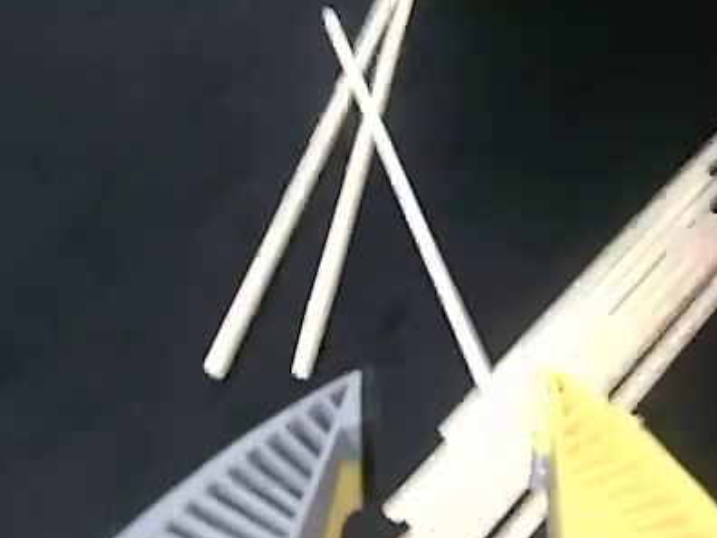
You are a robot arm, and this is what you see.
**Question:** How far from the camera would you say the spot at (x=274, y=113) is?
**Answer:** The camera is 32.2 centimeters from the spot at (x=274, y=113).

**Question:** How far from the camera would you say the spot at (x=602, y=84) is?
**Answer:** The camera is 34.1 centimeters from the spot at (x=602, y=84).

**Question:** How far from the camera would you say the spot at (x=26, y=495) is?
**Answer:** The camera is 27.2 centimeters from the spot at (x=26, y=495).

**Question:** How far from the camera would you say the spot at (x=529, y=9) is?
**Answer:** The camera is 34.9 centimeters from the spot at (x=529, y=9).

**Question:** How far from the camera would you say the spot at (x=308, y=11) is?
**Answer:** The camera is 33.8 centimeters from the spot at (x=308, y=11).

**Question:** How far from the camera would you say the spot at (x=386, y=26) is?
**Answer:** The camera is 33.9 centimeters from the spot at (x=386, y=26).

